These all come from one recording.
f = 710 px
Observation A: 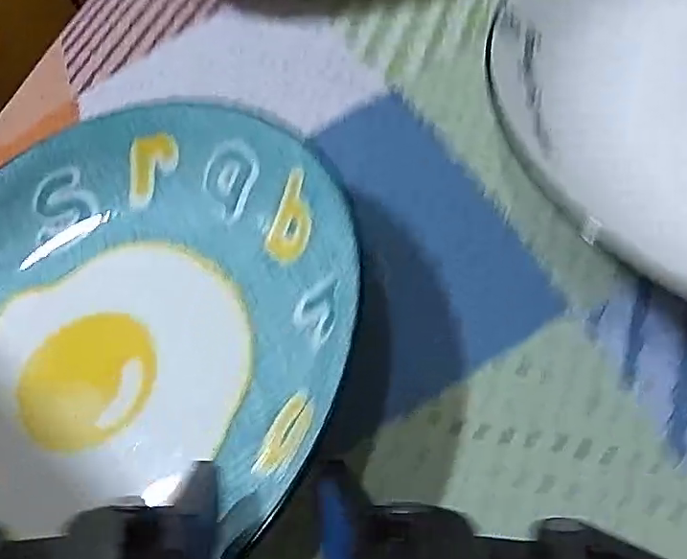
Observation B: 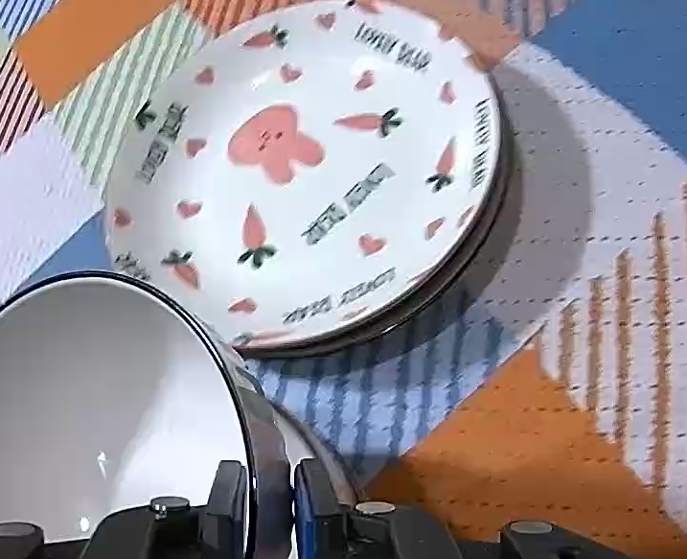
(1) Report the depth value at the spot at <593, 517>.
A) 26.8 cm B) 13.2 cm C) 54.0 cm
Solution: A
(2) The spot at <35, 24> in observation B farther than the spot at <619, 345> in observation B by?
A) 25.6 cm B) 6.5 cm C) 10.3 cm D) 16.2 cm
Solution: A
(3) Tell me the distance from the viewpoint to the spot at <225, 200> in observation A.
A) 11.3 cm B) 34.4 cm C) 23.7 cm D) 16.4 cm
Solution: C
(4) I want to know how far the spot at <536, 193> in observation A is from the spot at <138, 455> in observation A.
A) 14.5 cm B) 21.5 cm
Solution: A
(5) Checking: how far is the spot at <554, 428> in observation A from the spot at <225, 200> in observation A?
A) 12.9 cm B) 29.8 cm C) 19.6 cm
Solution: A
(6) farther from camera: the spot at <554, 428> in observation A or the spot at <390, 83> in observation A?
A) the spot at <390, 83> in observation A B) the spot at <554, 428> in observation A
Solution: A
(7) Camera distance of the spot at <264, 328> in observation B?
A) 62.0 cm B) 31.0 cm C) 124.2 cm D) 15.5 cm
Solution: B
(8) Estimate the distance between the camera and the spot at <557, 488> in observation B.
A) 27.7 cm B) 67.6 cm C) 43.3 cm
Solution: A
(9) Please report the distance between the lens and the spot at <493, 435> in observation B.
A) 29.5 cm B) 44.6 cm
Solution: A
